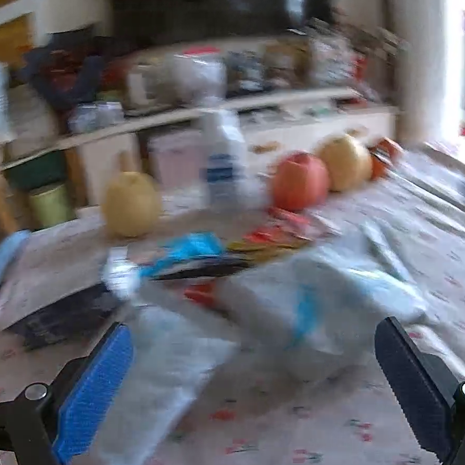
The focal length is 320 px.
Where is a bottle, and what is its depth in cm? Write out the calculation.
Location: (224, 171)
Edges: (221, 109), (227, 210)
Span in the image = √((227 - 221)² + (210 - 109)²) = 101 px
Real span ≈ 12.3 cm
Distance from the camera = focal length × real span / span in the image = 320 × 12.3 / 101 = 39.0 cm
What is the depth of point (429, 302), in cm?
24.5
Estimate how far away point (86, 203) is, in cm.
132.5
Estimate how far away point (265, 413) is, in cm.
18.2
